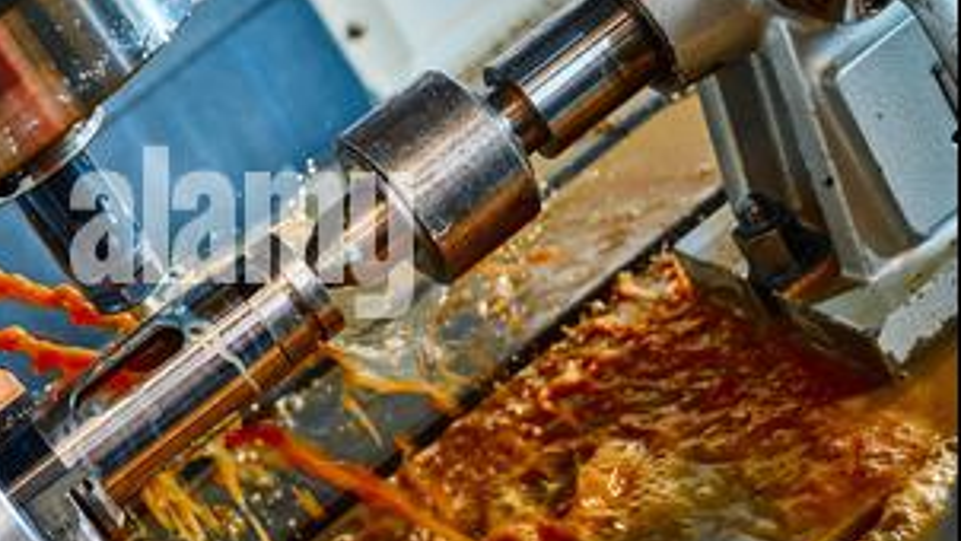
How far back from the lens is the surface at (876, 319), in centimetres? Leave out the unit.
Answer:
85.7
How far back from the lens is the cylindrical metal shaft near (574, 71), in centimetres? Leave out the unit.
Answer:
80.9
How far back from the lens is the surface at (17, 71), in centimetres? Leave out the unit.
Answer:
67.0
